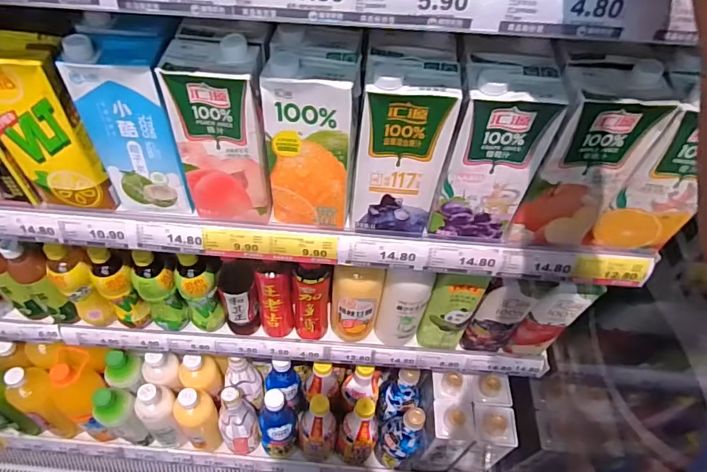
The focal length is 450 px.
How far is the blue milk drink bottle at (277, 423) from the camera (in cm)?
99.4
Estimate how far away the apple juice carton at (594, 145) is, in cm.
49.5
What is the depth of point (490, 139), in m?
0.46
